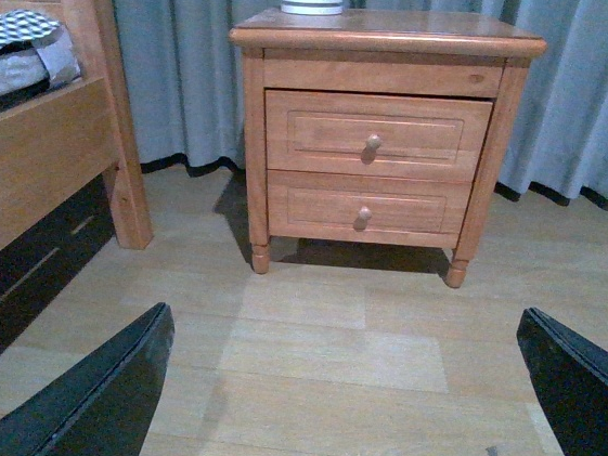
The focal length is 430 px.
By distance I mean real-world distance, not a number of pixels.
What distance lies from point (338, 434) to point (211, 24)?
0.901m

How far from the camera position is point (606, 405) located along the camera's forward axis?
0.075m

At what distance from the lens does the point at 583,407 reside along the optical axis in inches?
3.14

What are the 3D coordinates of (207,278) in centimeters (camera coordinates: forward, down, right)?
(90.5, 10.7, -20.2)

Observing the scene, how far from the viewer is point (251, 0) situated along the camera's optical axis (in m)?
0.914

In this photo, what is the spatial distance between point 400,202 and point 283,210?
8.17 inches

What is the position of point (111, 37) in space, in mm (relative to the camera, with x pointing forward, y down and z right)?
(732, -324, -328)

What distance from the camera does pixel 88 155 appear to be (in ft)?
2.389

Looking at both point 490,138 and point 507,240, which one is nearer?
point 490,138

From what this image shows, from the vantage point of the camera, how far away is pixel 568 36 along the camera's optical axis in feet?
3.013

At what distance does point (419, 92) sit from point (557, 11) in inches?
20.28

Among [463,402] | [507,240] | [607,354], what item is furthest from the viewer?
[507,240]

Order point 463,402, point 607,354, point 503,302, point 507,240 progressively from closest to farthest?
1. point 607,354
2. point 463,402
3. point 503,302
4. point 507,240

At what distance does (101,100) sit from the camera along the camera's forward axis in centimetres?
74.9

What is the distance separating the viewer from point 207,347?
2.430 ft

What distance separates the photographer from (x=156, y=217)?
1.108m

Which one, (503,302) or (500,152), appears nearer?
(500,152)

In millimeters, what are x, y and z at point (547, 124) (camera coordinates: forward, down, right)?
(1041, -252, 591)

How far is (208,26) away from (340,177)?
0.541 metres

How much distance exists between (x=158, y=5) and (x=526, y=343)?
1141mm

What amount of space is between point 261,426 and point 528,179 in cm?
90.9

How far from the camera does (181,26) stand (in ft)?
3.220

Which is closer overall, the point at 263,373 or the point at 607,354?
the point at 607,354
